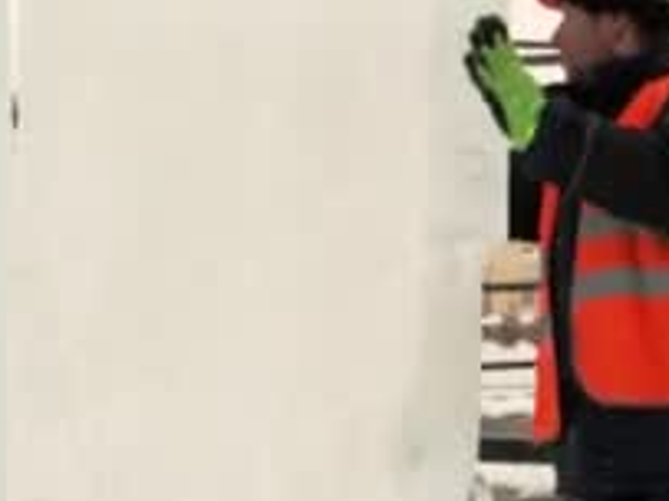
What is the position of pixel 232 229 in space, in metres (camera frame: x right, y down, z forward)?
(-0.15, -0.03, 1.93)

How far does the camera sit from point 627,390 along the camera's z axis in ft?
6.61

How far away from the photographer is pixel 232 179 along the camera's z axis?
6.36 ft

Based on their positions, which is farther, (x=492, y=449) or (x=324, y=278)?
(x=492, y=449)

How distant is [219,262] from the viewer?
1.94 metres

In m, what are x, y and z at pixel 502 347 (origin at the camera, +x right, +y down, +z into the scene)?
(1.70, 0.98, 12.82)

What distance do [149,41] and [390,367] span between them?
64 cm

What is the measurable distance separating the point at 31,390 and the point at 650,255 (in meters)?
1.00

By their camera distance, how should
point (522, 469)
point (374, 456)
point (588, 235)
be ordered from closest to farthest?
point (374, 456) → point (588, 235) → point (522, 469)

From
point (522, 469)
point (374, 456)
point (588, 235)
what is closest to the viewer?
point (374, 456)

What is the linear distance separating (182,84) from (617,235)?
2.36ft

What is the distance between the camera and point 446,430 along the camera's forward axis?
1.84 m

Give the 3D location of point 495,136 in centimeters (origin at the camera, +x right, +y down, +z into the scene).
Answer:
(25, -18, 202)

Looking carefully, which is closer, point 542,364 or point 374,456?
point 374,456

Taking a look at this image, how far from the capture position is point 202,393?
1936mm

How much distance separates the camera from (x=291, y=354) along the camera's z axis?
73.6 inches

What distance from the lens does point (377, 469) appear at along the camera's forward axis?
5.80 ft

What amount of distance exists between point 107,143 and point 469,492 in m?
0.77

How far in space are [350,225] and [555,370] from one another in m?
0.57

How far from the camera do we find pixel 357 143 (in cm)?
183

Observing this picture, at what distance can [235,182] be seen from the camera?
1.94m

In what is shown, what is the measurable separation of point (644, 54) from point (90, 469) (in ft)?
3.68

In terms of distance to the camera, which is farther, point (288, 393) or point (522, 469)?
point (522, 469)
